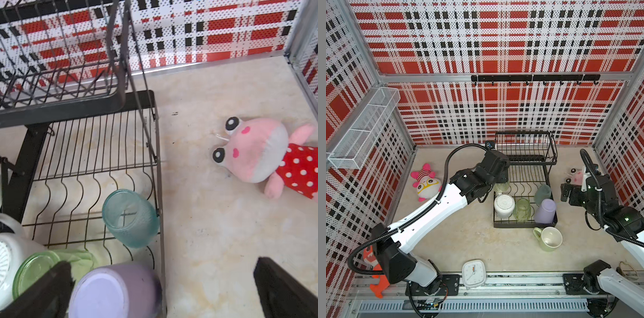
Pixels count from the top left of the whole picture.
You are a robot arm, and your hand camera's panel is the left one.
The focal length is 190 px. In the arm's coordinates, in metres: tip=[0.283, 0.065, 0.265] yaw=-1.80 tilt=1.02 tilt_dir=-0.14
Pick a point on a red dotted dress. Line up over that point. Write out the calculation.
Red dotted dress: pixel (308, 169)
Where the gripper would land: (186, 287)
Gap right in the image: about 0.208 m
Gap up in the image: about 0.153 m
Image right, in the arm's axes = (cos(yaw), sin(yaw)) = (cos(-1.80), sin(-1.80)) = (-0.227, -0.974)
Image up, in the arm's axes = (-sin(yaw), cos(yaw)) = (0.974, -0.227)
Move = gap right * image right + gap up * image up = 0.208 * (-0.227, -0.974) + 0.153 * (0.974, -0.227) = (0.102, -0.237) m
Goal = tip + move = (0.283, 0.065) + (0.102, -0.237) = (0.385, -0.172) m
Length of the move = sqrt(0.102^2 + (-0.237)^2) = 0.258 m
Lined up before the move (within 0.02 m)? 0.258 >= 0.02, so no
